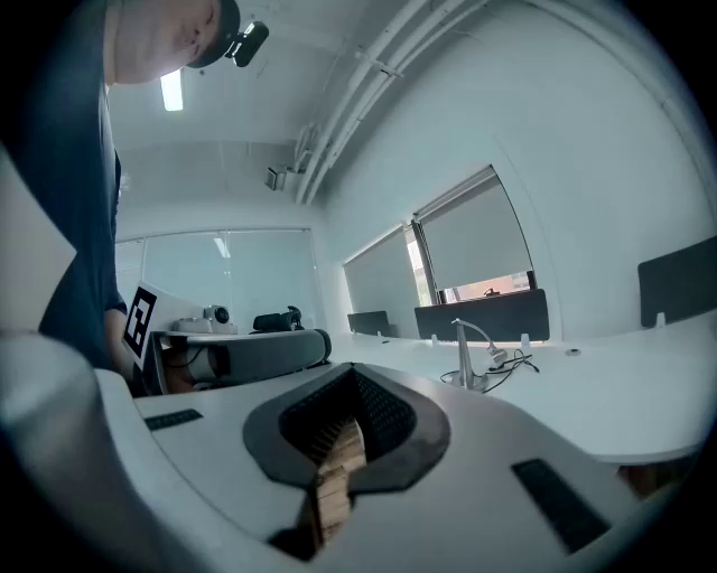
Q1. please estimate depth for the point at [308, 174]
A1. ~1.89 meters

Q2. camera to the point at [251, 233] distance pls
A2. ~2.07 meters

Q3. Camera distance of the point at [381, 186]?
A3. ~1.55 meters

